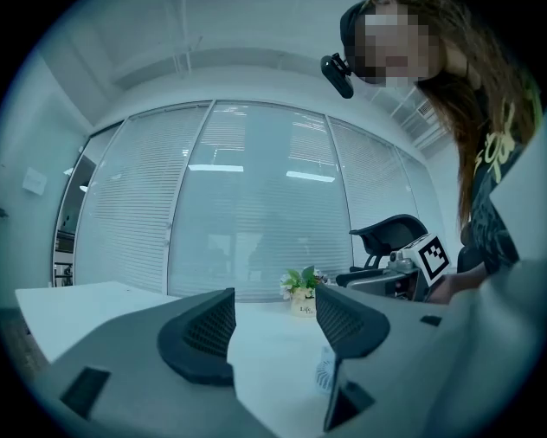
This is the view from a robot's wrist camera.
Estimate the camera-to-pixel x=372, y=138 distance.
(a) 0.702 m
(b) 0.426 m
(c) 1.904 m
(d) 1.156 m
(d) 1.156 m
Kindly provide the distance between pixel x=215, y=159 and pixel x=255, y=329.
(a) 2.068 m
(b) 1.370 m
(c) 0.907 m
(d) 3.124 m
(c) 0.907 m
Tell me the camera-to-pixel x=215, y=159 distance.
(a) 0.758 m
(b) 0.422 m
(a) 0.758 m
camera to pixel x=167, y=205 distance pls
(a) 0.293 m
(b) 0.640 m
(b) 0.640 m
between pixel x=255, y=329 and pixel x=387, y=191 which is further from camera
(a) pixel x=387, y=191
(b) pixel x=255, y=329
(a) pixel x=387, y=191
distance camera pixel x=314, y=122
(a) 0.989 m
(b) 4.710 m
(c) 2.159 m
(a) 0.989 m
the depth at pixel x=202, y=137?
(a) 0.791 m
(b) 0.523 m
(a) 0.791 m
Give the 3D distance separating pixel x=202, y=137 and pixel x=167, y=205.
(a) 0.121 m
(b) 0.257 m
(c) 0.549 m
(c) 0.549 m
